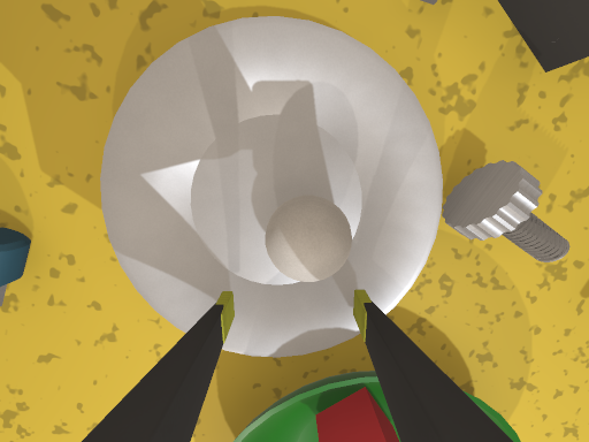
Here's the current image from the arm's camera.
Operator: I'd like the distance from the camera to the plate at x=255, y=152.
Robot: Seen from the camera, the plate at x=255, y=152 lies at a depth of 12.7 centimeters.
Operator: I'd like the distance from the camera to the bolt at x=502, y=210.
Robot: Seen from the camera, the bolt at x=502, y=210 lies at a depth of 10.5 centimeters.
Operator: I'd like the distance from the camera to the ball at x=308, y=238.
Robot: Seen from the camera, the ball at x=308, y=238 lies at a depth of 9.6 centimeters.
Operator: I'd like the distance from the camera to the surface at x=565, y=130.
Robot: Seen from the camera, the surface at x=565, y=130 lies at a depth of 13.5 centimeters.
Operator: I'd like the distance from the camera to the surface at x=83, y=321.
Robot: Seen from the camera, the surface at x=83, y=321 lies at a depth of 14.5 centimeters.
